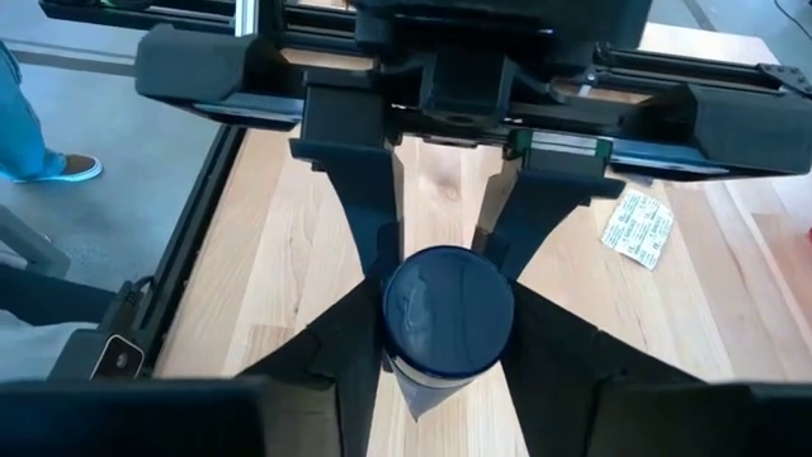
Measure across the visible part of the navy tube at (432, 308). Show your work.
Real size ≈ 2.8 cm
Endpoints: (402, 264), (478, 374)
Apparent size = √((478 - 402)² + (374 - 264)²) = 134 px
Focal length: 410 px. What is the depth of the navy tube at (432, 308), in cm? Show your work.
Distance = focal length · real size / apparent size = 410 · 2.8 / 134 = 8.6 cm
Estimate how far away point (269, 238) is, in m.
0.378
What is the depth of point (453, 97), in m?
0.104
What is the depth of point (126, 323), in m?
0.291
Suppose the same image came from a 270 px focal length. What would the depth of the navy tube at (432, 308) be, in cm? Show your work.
Distance = focal length · real size / apparent size = 270 · 2.8 / 134 = 5.6 cm
